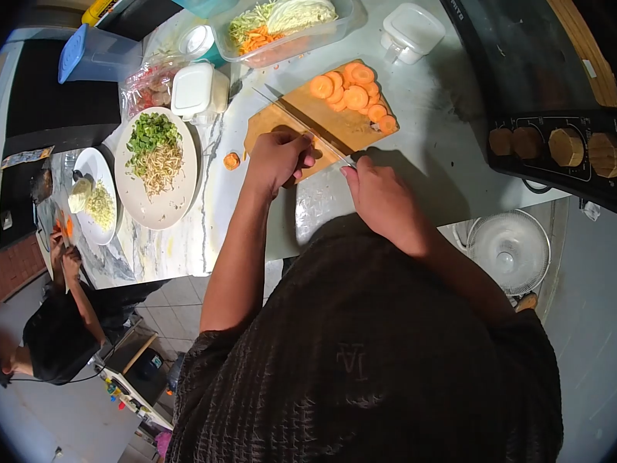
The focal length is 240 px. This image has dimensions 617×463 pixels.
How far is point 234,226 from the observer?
29.1cm

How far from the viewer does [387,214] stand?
27.6 cm

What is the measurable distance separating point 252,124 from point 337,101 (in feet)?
0.46

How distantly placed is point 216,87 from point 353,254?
0.36m

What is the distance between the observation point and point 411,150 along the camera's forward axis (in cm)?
34.1

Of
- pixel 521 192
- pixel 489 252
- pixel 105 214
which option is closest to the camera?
pixel 521 192

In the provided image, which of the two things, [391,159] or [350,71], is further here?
[391,159]

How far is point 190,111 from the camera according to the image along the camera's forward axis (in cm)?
29.1

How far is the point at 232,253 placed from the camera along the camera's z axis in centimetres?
29.0

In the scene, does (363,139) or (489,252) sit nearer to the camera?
(363,139)

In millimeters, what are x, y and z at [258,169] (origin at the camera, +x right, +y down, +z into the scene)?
(-62, -77, 283)

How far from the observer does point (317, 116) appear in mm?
330

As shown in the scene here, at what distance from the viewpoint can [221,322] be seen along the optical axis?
0.28 metres

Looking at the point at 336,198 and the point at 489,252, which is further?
the point at 489,252

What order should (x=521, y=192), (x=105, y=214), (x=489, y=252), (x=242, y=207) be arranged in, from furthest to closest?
1. (x=489, y=252)
2. (x=105, y=214)
3. (x=521, y=192)
4. (x=242, y=207)

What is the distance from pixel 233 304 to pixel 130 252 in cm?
43.9

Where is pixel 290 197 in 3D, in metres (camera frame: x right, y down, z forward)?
(-0.030, -0.056, 0.395)

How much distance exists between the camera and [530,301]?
3.419 feet

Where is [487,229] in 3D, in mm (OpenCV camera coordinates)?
(982, -22, 1029)

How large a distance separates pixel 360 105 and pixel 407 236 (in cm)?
19.8

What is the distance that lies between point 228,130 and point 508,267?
1256 mm

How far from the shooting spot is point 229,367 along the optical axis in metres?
0.21

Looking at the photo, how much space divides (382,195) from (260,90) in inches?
10.31
